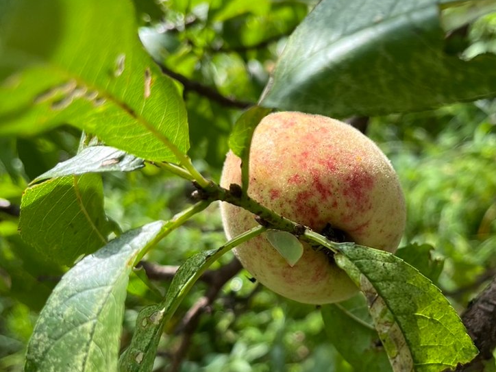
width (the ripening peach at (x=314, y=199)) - 5.1 cm
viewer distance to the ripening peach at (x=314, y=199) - 26.5 cm
